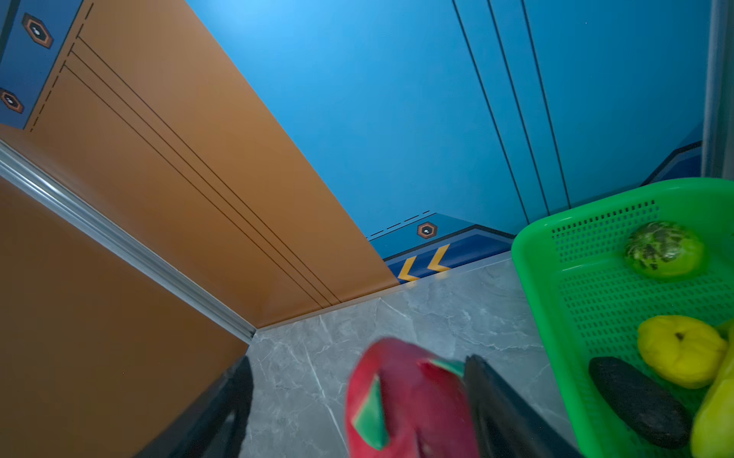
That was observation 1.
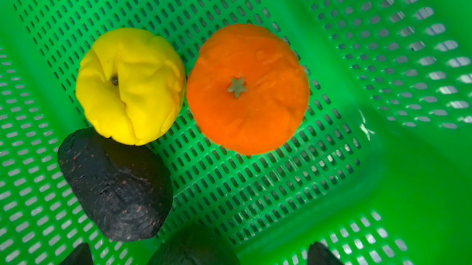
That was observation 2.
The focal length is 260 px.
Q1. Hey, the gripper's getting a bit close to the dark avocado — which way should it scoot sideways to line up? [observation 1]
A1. right

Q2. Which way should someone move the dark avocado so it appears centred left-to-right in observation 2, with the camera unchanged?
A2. right

